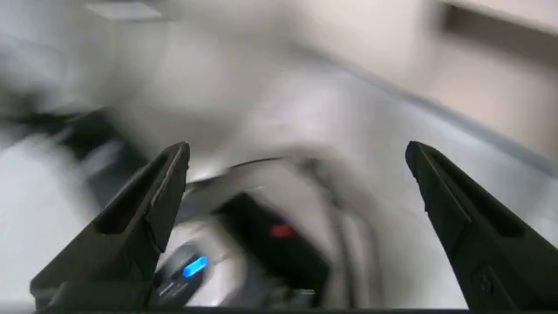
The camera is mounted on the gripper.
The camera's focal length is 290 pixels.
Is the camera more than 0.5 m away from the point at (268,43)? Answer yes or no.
yes

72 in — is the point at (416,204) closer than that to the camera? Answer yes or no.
yes

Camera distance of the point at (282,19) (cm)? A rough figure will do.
81 cm

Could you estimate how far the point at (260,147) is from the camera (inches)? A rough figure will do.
39 in

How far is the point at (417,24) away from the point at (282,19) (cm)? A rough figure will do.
42 cm

